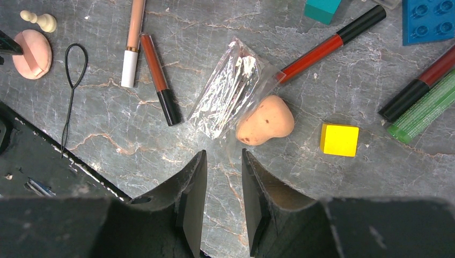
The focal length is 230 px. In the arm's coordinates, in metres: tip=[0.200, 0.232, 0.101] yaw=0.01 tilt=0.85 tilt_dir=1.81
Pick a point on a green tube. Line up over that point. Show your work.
Green tube: pixel (435, 102)
Spot straight below the gripper: (242, 143)
Offset right in the image ≈ 0.152 m
Offset up in the image ≈ 0.037 m
Image right, in the arm's axes = (cos(yaw), sin(yaw)) = (cos(0.01), sin(0.01)) = (1.000, 0.010)
Image up, in the arm's axes = (-sin(yaw), cos(yaw)) = (-0.010, 1.000)
Move = offset right × image right + offset up × image up = 0.152 × (1.000, 0.010) + 0.037 × (-0.010, 1.000) = (0.152, 0.039) m
Goal = tip + move = (0.200, 0.232) + (0.152, 0.039) = (0.352, 0.271) m
Length of the move = √(0.152² + 0.039²) = 0.157 m
Lined up before moving (within 0.02 m)? 0.157 ≥ 0.02, so no
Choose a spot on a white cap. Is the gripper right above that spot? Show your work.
White cap: pixel (130, 57)
Spot straight below the gripper: (242, 143)
Offset right in the image ≈ -0.127 m
Offset up in the image ≈ 0.088 m
Image right, in the arm's axes = (cos(yaw), sin(yaw)) = (cos(0.01), sin(0.01)) = (1.000, 0.010)
Image up, in the arm's axes = (-sin(yaw), cos(yaw)) = (-0.010, 1.000)
Move = offset right × image right + offset up × image up = -0.127 × (1.000, 0.010) + 0.088 × (-0.010, 1.000) = (-0.128, 0.087) m
Goal = tip + move = (0.200, 0.232) + (-0.128, 0.087) = (0.072, 0.319) m
Length of the move = √((-0.128)² + 0.087²) = 0.155 m
Lined up (within 0.02 m)? 0.155 ≥ 0.02, so no
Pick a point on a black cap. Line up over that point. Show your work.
Black cap: pixel (169, 107)
Spot straight below the gripper: (242, 143)
Offset right in the image ≈ -0.082 m
Offset up in the image ≈ 0.034 m
Image right, in the arm's axes = (cos(yaw), sin(yaw)) = (cos(0.01), sin(0.01)) = (1.000, 0.010)
Image up, in the arm's axes = (-sin(yaw), cos(yaw)) = (-0.010, 1.000)
Move = offset right × image right + offset up × image up = -0.082 × (1.000, 0.010) + 0.034 × (-0.010, 1.000) = (-0.082, 0.033) m
Goal = tip + move = (0.200, 0.232) + (-0.082, 0.033) = (0.118, 0.265) m
Length of the move = √((-0.082)² + 0.033²) = 0.088 m
Lined up before moving (within 0.02 m)? 0.088 ≥ 0.02, so no
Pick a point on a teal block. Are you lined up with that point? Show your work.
Teal block: pixel (320, 11)
Spot straight below the gripper: (242, 143)
Offset right in the image ≈ 0.064 m
Offset up in the image ≈ 0.113 m
Image right, in the arm's axes = (cos(yaw), sin(yaw)) = (cos(0.01), sin(0.01)) = (1.000, 0.010)
Image up, in the arm's axes = (-sin(yaw), cos(yaw)) = (-0.010, 1.000)
Move = offset right × image right + offset up × image up = 0.064 × (1.000, 0.010) + 0.113 × (-0.010, 1.000) = (0.063, 0.114) m
Goal = tip + move = (0.200, 0.232) + (0.063, 0.114) = (0.263, 0.346) m
Length of the move = √(0.063² + 0.114²) = 0.130 m
Lined up (within 0.02 m)? 0.130 ≥ 0.02, so no
